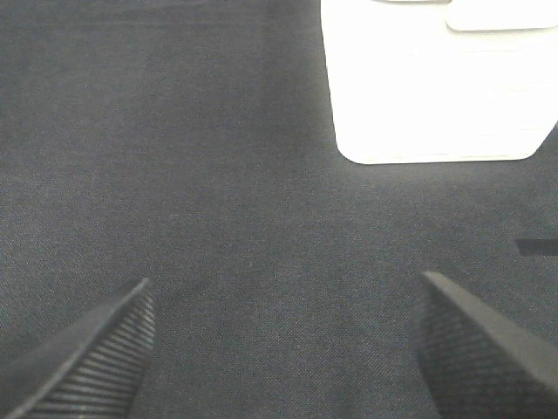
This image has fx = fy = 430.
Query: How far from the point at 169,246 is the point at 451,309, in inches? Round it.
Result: 14 inches.
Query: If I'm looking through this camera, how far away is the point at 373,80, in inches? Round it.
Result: 15 inches.
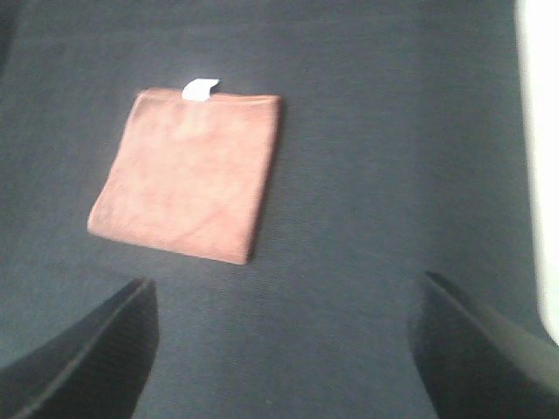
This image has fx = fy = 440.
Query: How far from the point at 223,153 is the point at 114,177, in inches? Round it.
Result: 5 inches.
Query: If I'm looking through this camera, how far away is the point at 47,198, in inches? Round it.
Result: 19 inches.
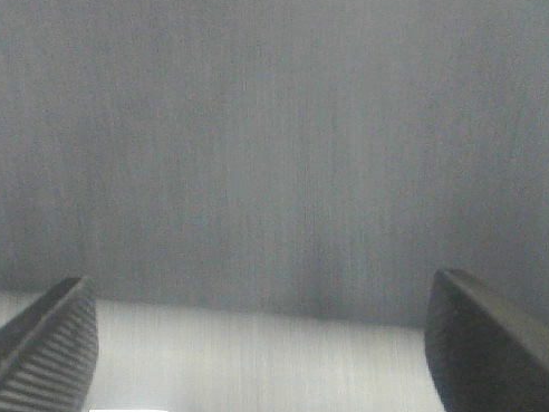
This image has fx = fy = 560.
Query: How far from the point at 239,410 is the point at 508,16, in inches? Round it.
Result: 12 inches.
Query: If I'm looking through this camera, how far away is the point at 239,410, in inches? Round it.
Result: 12 inches.
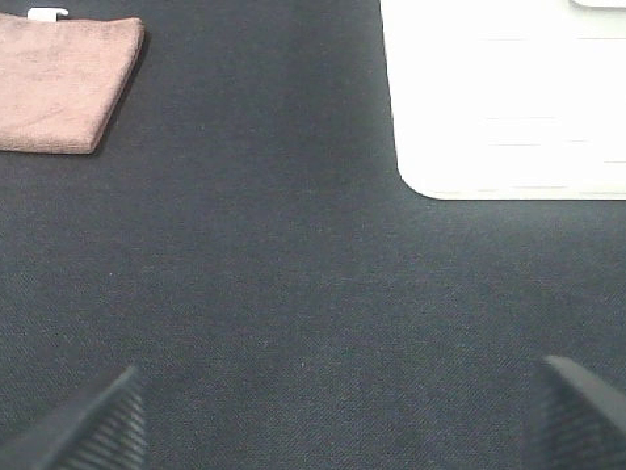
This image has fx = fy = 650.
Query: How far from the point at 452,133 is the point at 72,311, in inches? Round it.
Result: 10 inches.
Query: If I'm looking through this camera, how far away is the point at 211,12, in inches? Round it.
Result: 24 inches.
